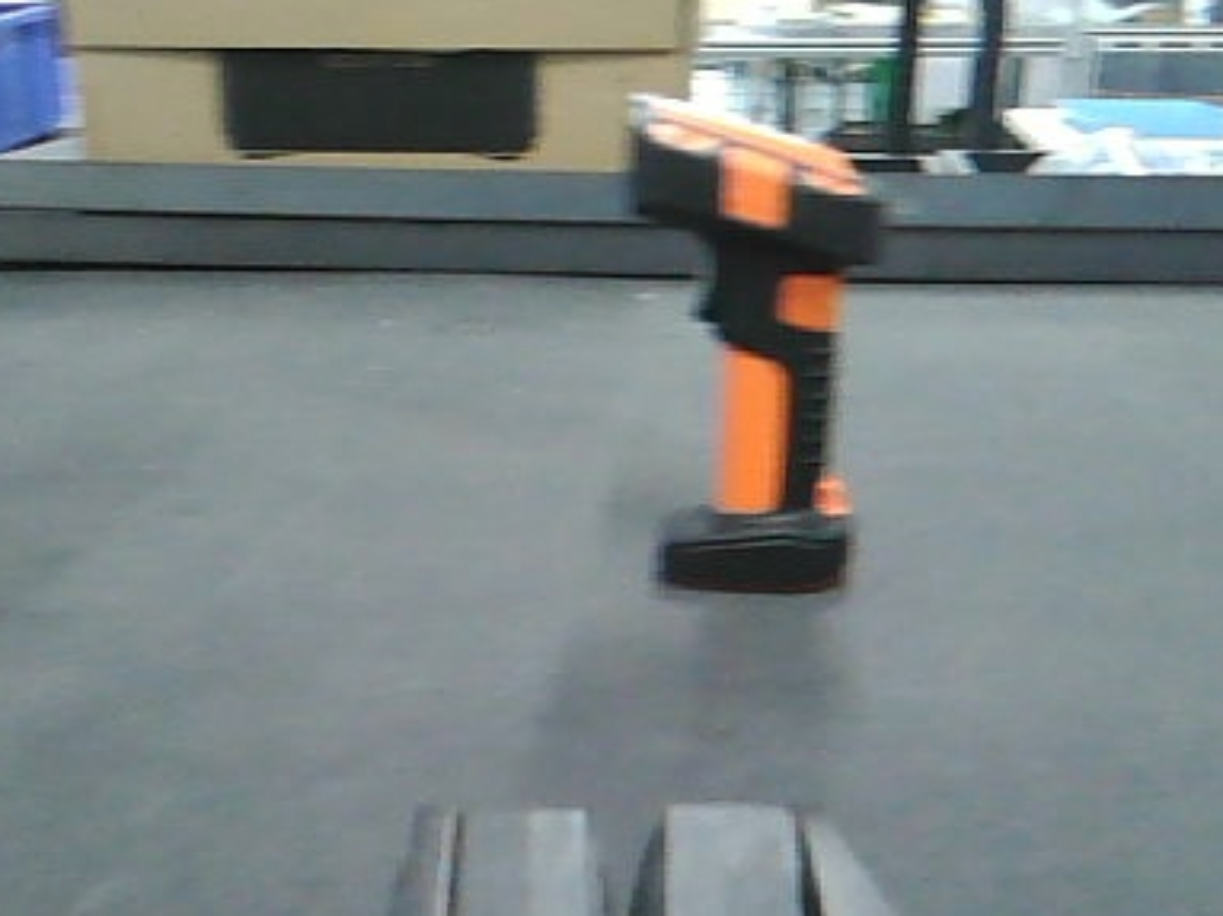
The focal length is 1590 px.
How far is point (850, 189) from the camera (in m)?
0.521
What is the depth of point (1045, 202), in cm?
112.5
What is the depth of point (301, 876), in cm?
42.1
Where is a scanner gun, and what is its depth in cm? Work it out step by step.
Position in the image: (761, 346)
Opposite edges: (755, 126), (755, 592)
Span in the image = 592 - 126 = 466 px
Actual span ~ 17.0 cm
Distance from the camera = focal length * actual span / span in the image = 1590 * 17.0 / 466 = 58.0 cm
